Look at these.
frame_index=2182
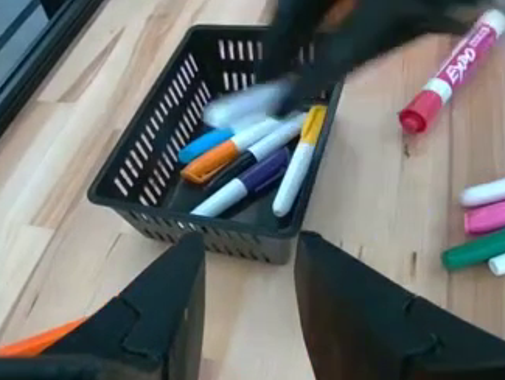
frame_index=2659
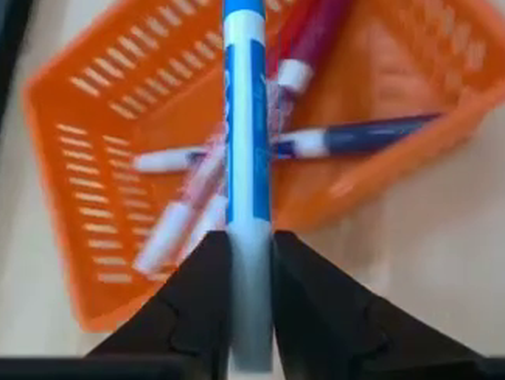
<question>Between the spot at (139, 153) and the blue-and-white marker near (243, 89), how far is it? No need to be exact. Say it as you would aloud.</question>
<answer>One hundred thirty-six millimetres</answer>
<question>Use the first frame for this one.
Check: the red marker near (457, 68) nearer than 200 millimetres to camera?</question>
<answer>No</answer>
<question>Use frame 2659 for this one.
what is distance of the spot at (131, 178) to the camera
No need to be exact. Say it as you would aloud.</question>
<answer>Two hundred twenty-six millimetres</answer>
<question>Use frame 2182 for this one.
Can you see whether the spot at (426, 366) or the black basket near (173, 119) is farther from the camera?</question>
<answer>The black basket near (173, 119)</answer>
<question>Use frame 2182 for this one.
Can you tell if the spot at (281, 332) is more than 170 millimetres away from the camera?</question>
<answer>Yes</answer>
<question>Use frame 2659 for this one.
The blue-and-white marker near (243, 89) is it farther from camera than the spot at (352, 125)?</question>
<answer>No</answer>
